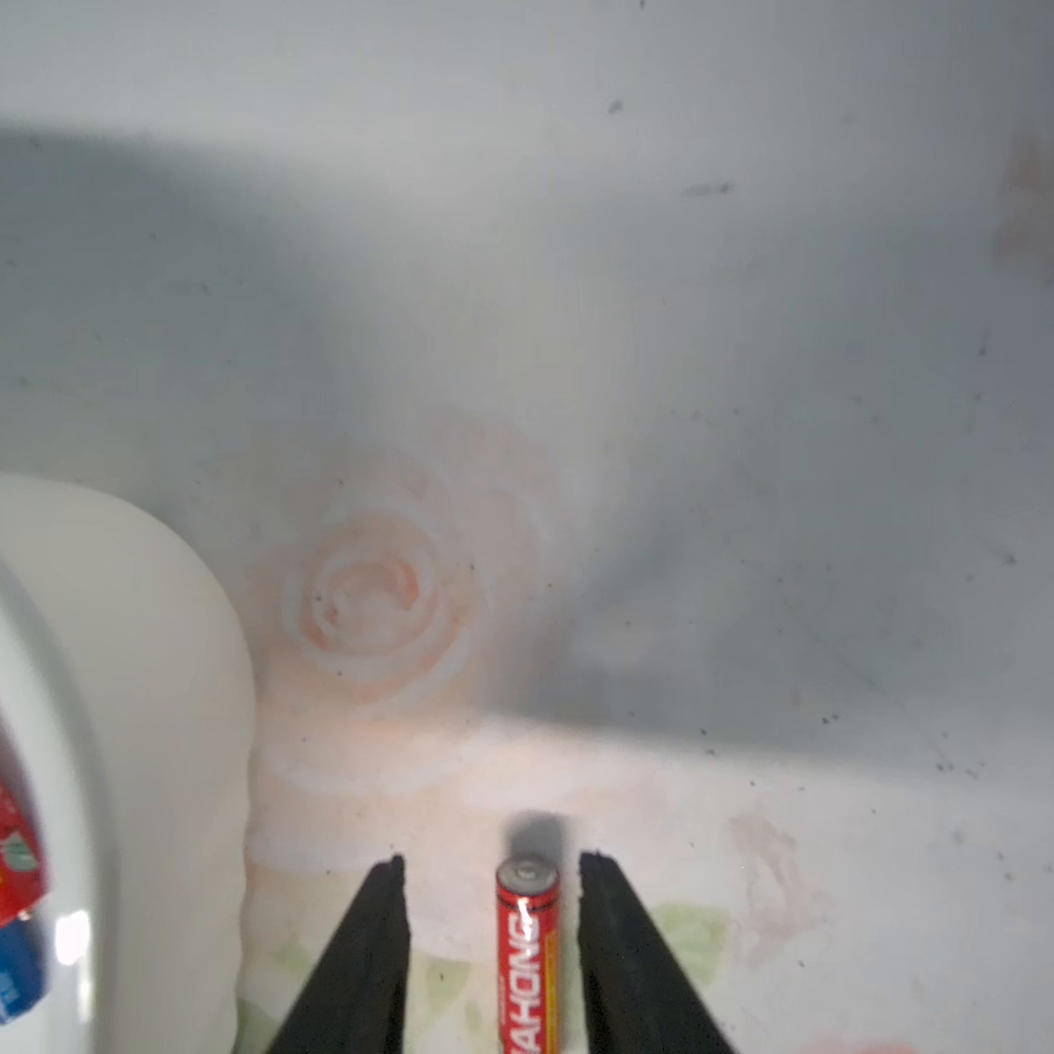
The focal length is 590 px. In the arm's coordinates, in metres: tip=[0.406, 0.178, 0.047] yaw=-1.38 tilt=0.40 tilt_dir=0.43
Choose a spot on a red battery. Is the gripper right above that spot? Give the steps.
Red battery: at (525, 949)
Where the gripper would land: (490, 779)
Error right in the picture ≈ 0.008 m
Error up in the picture ≈ -0.027 m
Picture right, in the arm's axes = (cos(yaw), sin(yaw)) = (cos(-1.38), sin(-1.38)) = (0.190, -0.982)
Picture up, in the arm's axes = (-sin(yaw), cos(yaw)) = (0.982, 0.190)
Move = error right × picture right + error up × picture up = 0.008 × (0.190, -0.982) + (-0.027) × (0.982, 0.190) = (-0.025, -0.013) m
Goal = tip + move = (0.406, 0.178) + (-0.025, -0.013) = (0.381, 0.165) m
Distance to move = √((-0.025)² + (-0.013)²) = 0.028 m
Lined up (within 0.02 m)? 0.028 ≥ 0.02, so no
